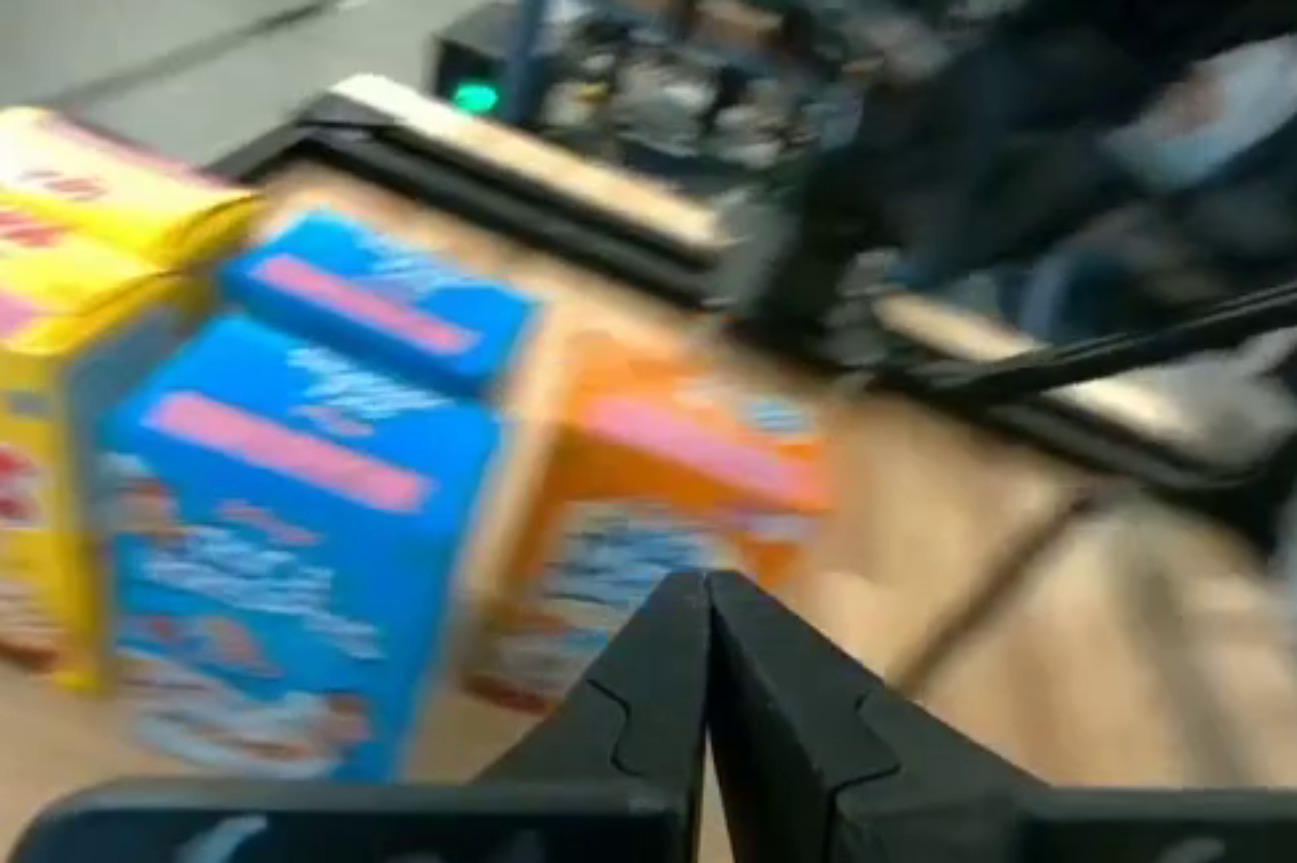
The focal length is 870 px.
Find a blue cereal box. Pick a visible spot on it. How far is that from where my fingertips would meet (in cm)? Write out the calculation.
Where the fingertips would meet: pixel (714, 614), depth ≈ 11.0 cm
Blue cereal box: pixel (299, 464), depth ≈ 17.0 cm
Forward = object depth − fingertip depth = 17.0 − 11.0 = 6.0 cm
Right of the fingertips ≈ -7.6 cm
Down from the fingertips ≈ -1.9 cm
Total distance = √(forward² + right² + down²) = √(6.0² + (-7.6)² + (-1.9)²) = 9.9 cm
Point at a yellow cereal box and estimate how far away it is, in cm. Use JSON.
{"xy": [22, 153], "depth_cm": 21.2}
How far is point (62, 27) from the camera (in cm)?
250.4
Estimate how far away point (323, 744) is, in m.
0.22
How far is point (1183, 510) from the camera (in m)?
0.64
